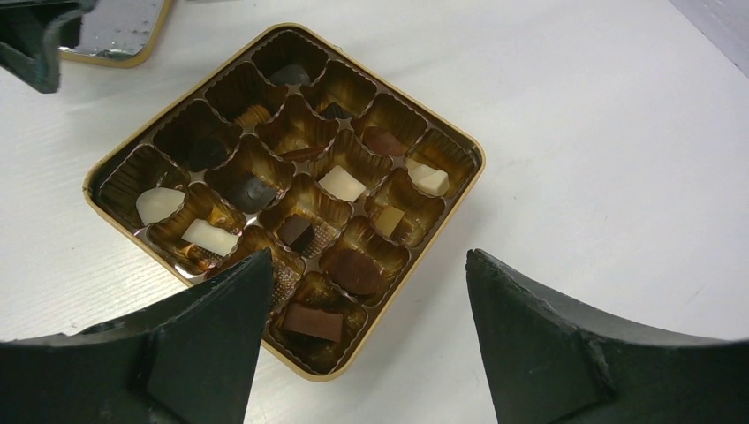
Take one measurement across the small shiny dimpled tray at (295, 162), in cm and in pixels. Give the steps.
True size: about 17.8 cm
Edges: (168, 107), (410, 273)
Size in pixels = sqrt((410 - 168)^2 + (273 - 107)^2) = 293 px
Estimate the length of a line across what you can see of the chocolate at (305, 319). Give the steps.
True size: about 3.3 cm
Edges: (285, 315), (342, 328)
Size in pixels = sqrt((342 - 285)^2 + (328 - 315)^2) = 58 px
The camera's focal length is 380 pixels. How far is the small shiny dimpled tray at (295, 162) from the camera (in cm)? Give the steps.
Depth = focal length * true size / size in pixels = 380 * 17.8 / 293 = 23.1 cm
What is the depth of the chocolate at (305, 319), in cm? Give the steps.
Depth = focal length * true size / size in pixels = 380 * 3.3 / 58 = 21.6 cm
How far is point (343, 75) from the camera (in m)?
0.270
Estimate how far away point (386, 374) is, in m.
0.246
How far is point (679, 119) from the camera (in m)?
0.371
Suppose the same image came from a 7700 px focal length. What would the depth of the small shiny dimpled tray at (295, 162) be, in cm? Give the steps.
Depth = focal length * true size / size in pixels = 7700 * 17.8 / 293 = 467.8 cm
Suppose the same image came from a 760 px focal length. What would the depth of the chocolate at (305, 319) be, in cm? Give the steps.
Depth = focal length * true size / size in pixels = 760 * 3.3 / 58 = 43.2 cm
